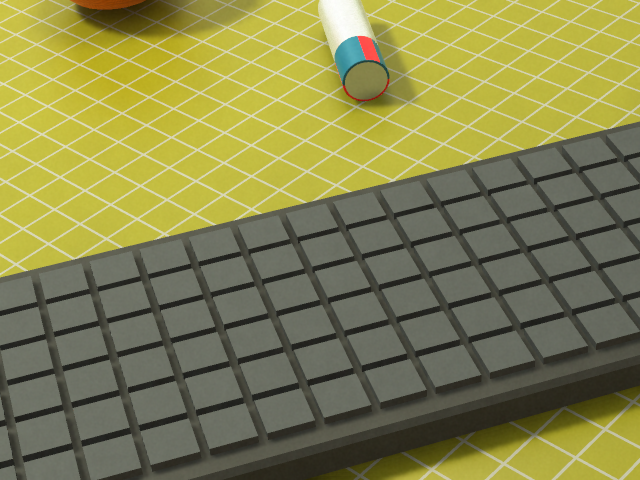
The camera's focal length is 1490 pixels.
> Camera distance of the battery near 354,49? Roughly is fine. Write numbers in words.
Sixty-five centimetres
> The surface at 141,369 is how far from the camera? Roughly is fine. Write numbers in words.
Fifty centimetres
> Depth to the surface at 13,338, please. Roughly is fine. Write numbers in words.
Fifty-two centimetres
